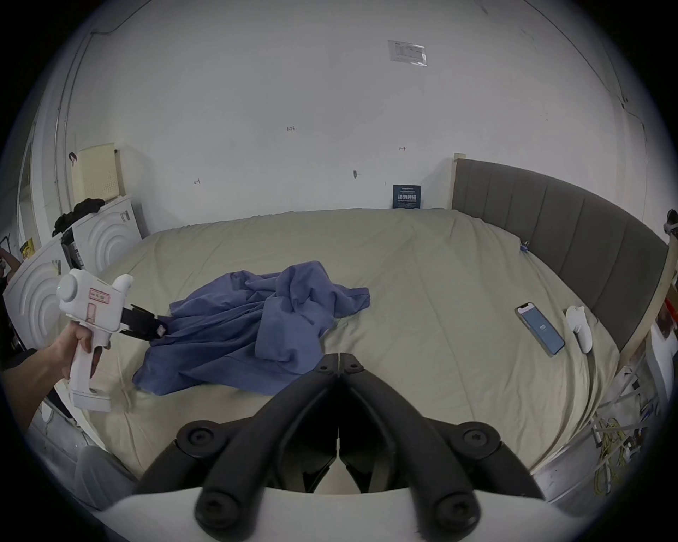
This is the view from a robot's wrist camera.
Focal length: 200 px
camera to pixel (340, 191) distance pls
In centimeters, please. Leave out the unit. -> 108.6
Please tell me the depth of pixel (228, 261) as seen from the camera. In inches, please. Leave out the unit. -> 22.0
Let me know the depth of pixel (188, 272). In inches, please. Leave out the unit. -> 20.1
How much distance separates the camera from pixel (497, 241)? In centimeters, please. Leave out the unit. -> 56.2
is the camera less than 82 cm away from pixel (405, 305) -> Yes.
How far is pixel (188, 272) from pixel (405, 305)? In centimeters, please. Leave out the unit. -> 61.6
